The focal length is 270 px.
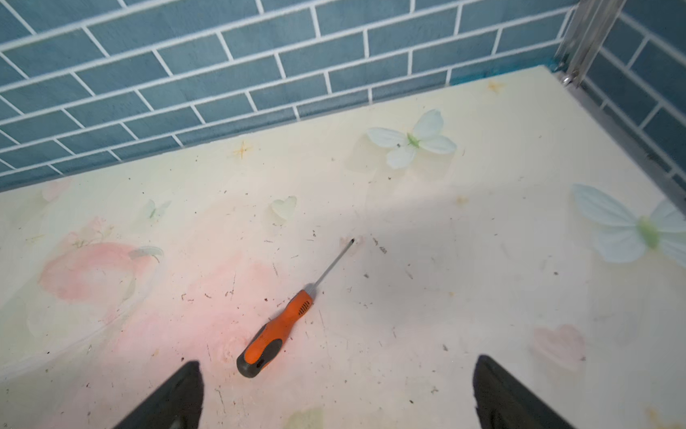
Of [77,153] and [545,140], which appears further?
[77,153]

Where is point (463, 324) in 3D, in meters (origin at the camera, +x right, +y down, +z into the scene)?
(0.106, 0.092, 0.250)

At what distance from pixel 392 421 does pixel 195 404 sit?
0.189m

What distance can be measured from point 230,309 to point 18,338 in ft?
0.889

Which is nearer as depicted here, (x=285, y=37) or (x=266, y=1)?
(x=266, y=1)

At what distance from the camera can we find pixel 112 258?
353mm

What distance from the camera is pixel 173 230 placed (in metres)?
0.362

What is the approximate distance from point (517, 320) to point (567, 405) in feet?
0.195

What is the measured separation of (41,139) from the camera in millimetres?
438

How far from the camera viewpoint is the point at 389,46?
0.392 meters

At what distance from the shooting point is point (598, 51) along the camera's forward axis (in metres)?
0.397

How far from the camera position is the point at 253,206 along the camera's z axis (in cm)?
36.1

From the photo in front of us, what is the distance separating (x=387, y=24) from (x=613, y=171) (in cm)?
31.0

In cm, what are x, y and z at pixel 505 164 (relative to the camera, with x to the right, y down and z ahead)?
(19.1, -5.5, 33.2)

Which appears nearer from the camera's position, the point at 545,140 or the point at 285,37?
the point at 545,140

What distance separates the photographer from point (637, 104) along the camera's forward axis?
36.7 cm

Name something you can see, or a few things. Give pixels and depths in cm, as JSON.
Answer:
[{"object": "screwdriver", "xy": [275, 331], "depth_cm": 25.2}, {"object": "back wall", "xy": [233, 67], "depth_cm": 39.0}]

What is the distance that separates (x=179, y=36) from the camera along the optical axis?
0.351m
